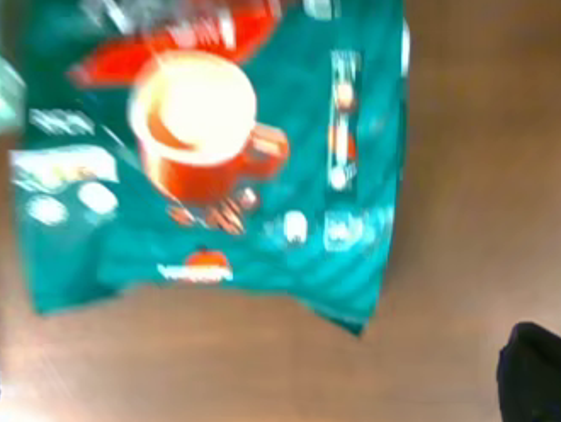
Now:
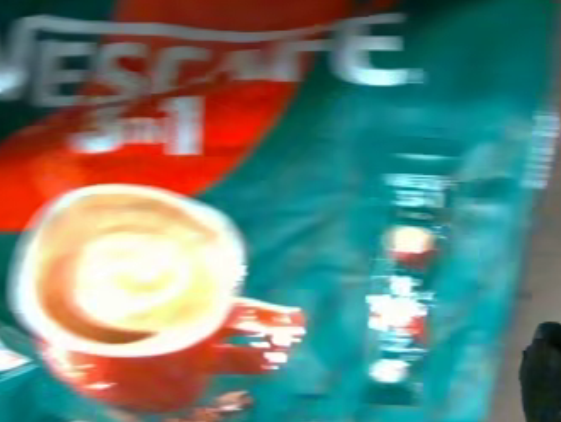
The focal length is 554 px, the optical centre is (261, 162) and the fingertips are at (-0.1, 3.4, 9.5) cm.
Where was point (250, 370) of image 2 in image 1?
[259, 175]
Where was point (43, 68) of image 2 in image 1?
[144, 9]
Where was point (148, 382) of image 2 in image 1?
[203, 181]
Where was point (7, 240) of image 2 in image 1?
[123, 89]
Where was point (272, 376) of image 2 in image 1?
[270, 182]
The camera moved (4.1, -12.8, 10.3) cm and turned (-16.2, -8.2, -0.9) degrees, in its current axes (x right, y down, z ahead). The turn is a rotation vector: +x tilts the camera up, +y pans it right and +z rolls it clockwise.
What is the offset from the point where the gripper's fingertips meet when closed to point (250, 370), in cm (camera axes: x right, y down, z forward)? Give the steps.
Same point in image 1: (259, 175)
Lens distortion: small
Without the rotation = (259, 175) rotated by (16.2, 8.2, 0.9) degrees = (342, 15)
Disparity in y = 15 - 370 = -355 px
Pixels from centre = 15 - 162 = -147 px
Depth = (focal length * move down - pixels from centre * move ahead) / disparity = (554 * (-12.8) - (-147) * 10.3) / (-355) = (-7091.2 - (-1514.1)) / (-355) = -5577.1 / (-355) = 15.7 cm
Right of the camera = (x - centre x) * depth / focal length = (250 - 261) * 15.7 / 554 = -0.3 cm
Down from the camera = (y - centre y) * depth / focal length = (370 - 162) * 15.7 / 554 = 5.9 cm
From the fingertips = (right, down, depth) - fingertips = (-0.3, 5.9, 15.7) - (-0.1, 3.4, 9.5) = (-0.2, 2.5, 6.2) cm
If I closed now, would that point be between the fingertips? no
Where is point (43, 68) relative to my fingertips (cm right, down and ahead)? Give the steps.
Same point in image 1: (144, 9)
Lens distortion: small
Without the rotation = (144, 9) rotated by (16.2, 8.2, 0.9) degrees = (220, -175)
Disparity in y = -175 - 68 = -243 px
Pixels from centre = -175 - 162 = -337 px
Depth = (focal length * move down - pixels from centre * move ahead) / disparity = (554 * (-12.8) - (-337) * 10.3) / (-243) = (-7091.2 - (-3471.1)) / (-243) = -3620.1 / (-243) = 14.9 cm
Right of the camera = (x - centre x) * depth / focal length = (43 - 261) * 14.9 / 554 = -5.9 cm
Down from the camera = (y - centre y) * depth / focal length = (68 - 162) * 14.9 / 554 = -2.5 cm
From the fingertips = (right, down, depth) - fingertips = (-5.9, -2.5, 14.9) - (-0.1, 3.4, 9.5) = (-5.8, -5.9, 5.4) cm
If I closed now, would that point be between the fingertips? no
